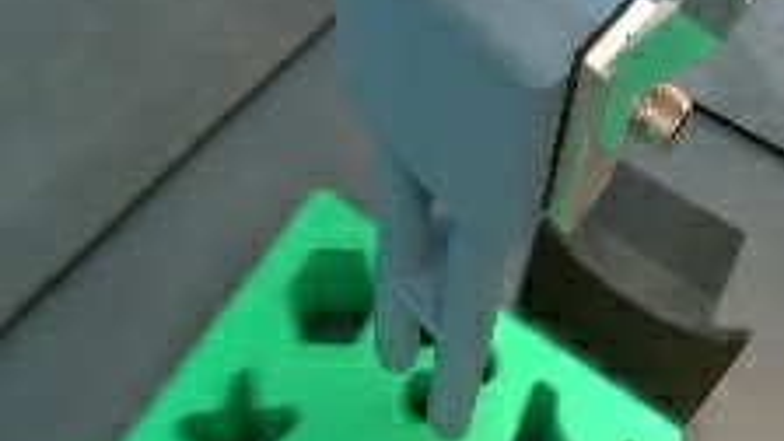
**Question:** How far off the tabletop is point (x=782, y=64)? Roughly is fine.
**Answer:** Its height is 48 millimeters.

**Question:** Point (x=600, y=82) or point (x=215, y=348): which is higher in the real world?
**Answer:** It's point (x=600, y=82).

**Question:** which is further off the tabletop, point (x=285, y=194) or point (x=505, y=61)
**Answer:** Point (x=505, y=61) is higher.

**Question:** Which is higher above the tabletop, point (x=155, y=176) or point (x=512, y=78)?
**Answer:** Point (x=512, y=78) is higher.

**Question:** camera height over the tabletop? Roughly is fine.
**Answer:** It's 300 millimeters up.

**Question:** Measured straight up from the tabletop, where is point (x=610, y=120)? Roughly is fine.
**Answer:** It's 220 millimeters up.

